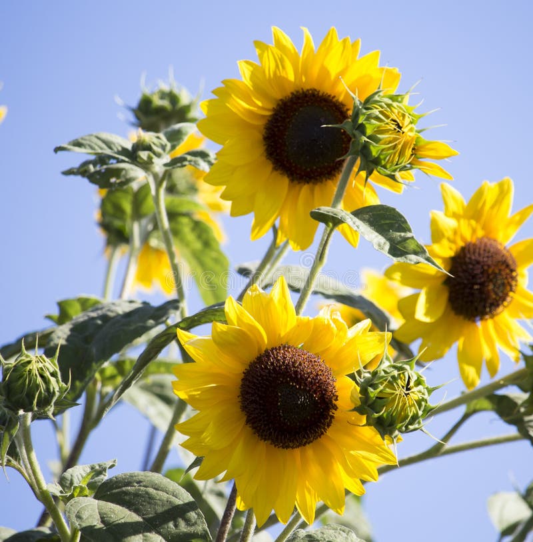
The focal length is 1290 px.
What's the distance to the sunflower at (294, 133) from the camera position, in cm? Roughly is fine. 88 cm from the camera.
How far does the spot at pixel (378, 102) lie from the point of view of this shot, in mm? Estimated at 761 mm.
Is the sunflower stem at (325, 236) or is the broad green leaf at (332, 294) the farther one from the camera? The broad green leaf is more distant.
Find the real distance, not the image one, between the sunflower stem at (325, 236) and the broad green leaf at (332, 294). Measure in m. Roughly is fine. About 0.13 m, straight-line.
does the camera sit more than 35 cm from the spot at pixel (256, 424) Yes.
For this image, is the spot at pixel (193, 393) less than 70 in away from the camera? Yes.
